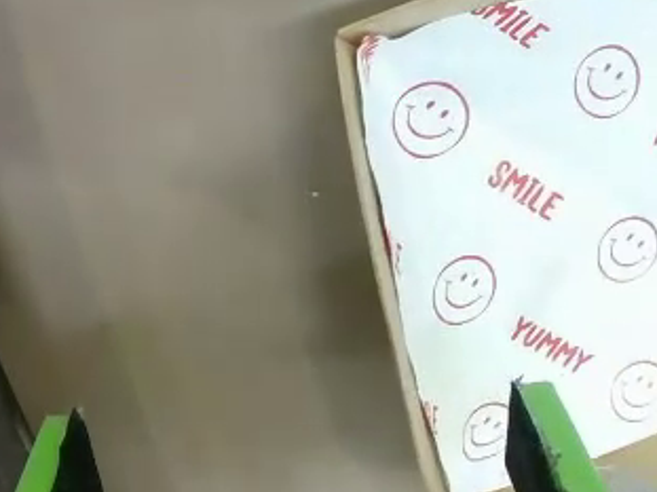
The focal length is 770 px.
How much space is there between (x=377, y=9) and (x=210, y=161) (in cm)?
5.1

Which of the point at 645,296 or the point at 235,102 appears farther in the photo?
the point at 645,296

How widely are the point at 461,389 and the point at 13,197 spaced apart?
12.3cm

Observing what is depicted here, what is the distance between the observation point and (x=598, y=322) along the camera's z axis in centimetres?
19.6

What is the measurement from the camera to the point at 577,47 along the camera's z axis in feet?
0.559

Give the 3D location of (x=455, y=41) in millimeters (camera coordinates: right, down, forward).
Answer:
(29, -46, 168)

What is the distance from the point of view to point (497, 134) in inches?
6.95

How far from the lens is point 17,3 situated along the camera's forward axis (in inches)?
6.20

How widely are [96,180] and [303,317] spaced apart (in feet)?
0.197

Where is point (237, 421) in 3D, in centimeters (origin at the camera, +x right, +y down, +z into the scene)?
(-2.4, 4.6, 19.7)

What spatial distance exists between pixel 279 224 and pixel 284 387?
44 mm

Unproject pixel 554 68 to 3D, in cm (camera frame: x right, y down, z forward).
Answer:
(5.4, -4.1, 17.2)

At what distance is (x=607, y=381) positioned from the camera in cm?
20.3

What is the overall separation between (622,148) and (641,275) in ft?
0.118

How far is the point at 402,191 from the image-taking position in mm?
179

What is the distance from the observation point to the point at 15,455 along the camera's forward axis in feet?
0.634

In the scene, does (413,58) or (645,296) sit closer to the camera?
(413,58)

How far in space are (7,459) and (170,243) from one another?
8.0 cm

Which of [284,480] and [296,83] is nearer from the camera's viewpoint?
[296,83]

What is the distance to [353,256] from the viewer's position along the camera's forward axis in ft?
0.605

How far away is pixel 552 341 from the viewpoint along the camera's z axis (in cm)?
19.7
